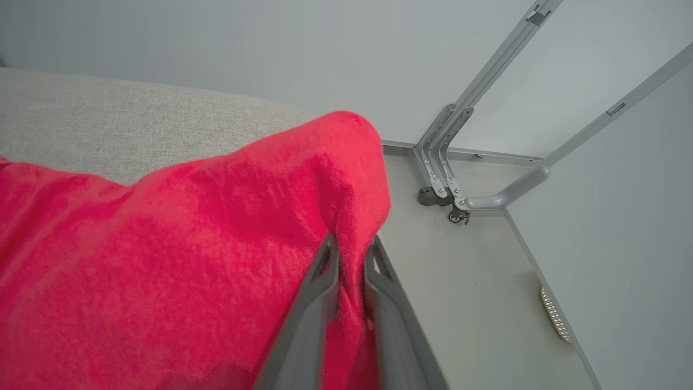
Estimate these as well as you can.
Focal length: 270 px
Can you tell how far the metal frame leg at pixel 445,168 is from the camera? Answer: Close to 86.0 centimeters.
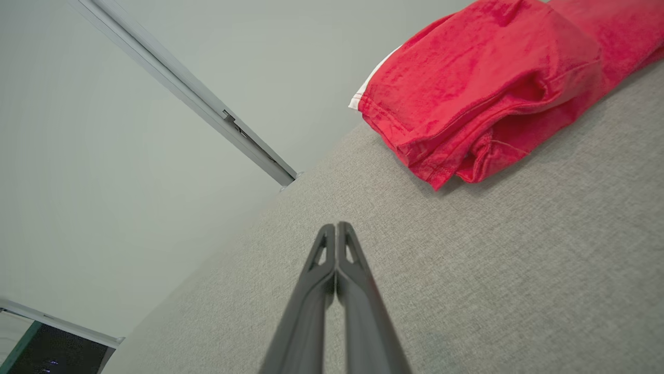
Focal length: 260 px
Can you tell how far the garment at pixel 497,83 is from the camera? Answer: Close to 17.1 centimeters.
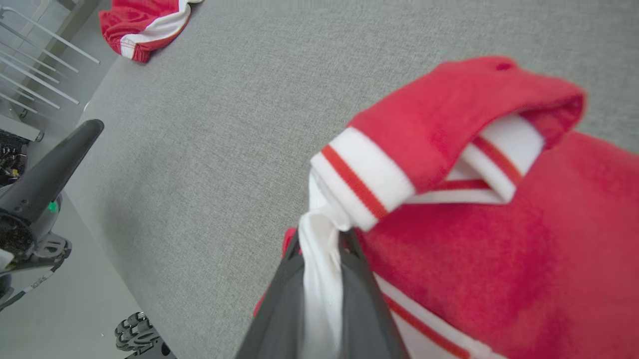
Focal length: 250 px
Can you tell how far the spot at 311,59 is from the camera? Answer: Close to 19.8 centimeters.
